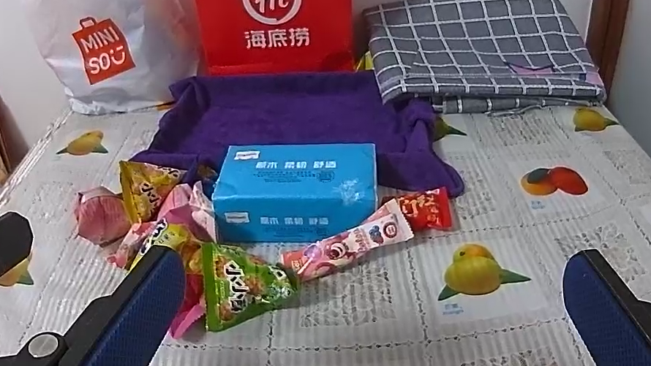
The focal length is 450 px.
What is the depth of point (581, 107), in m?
0.633
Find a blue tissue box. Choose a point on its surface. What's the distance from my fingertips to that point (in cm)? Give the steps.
Where the fingertips would meet: pixel (379, 246), depth ≈ 12.9 cm
Blue tissue box: pixel (274, 193), depth ≈ 40.2 cm
Forward = object depth − fingertip depth = 40.2 − 12.9 = 27.3 cm
Right of the fingertips ≈ -9.3 cm
Down from the fingertips ≈ 2.9 cm
Total distance = √(forward² + right² + down²) = √(27.3² + (-9.3)² + 2.9²) = 29.0 cm
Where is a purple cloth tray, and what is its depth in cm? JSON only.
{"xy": [213, 114], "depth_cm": 62.6}
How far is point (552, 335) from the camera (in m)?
0.323
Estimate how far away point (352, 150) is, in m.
0.452
